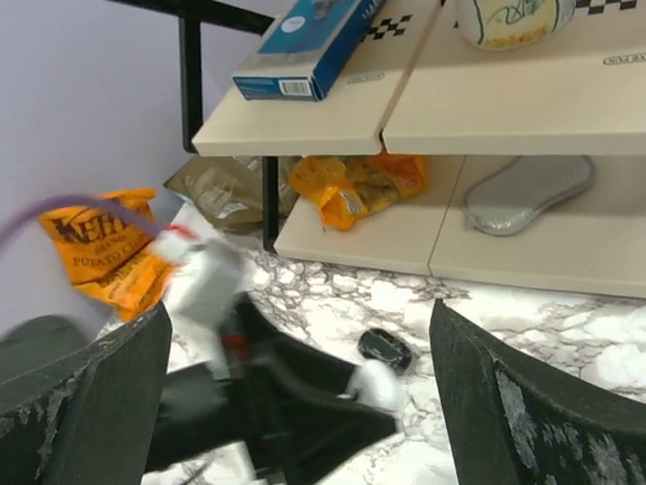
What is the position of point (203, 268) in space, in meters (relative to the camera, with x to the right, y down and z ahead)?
(-0.065, 0.014, 0.278)

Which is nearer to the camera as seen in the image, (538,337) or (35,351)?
(35,351)

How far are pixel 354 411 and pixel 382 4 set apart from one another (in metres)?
0.470

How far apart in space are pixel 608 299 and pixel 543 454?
0.524 m

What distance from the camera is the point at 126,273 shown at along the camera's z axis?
0.786 m

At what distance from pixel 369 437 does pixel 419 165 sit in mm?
414

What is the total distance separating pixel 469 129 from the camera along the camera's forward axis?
41.9 centimetres

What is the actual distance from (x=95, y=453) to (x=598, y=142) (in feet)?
1.257

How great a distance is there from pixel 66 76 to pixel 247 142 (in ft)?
1.318

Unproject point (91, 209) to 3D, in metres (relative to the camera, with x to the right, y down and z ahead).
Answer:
(-0.337, -0.047, 0.738)

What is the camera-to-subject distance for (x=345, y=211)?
2.143 ft

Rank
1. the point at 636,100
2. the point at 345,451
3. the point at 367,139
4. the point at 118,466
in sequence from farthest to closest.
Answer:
the point at 367,139 → the point at 636,100 → the point at 345,451 → the point at 118,466

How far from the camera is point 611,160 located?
59.2 cm

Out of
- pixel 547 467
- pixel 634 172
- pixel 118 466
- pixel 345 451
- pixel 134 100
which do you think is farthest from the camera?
pixel 134 100

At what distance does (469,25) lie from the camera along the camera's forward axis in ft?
1.547

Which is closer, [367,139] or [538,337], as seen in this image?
[367,139]

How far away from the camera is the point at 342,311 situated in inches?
25.46

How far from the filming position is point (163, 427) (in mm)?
302

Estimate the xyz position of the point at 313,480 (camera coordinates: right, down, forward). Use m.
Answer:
(-0.006, 0.151, 0.319)

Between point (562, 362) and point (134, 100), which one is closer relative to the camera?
point (562, 362)

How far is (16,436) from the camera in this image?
7.3cm

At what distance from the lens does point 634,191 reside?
55.5 centimetres

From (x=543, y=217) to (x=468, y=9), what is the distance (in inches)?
9.80
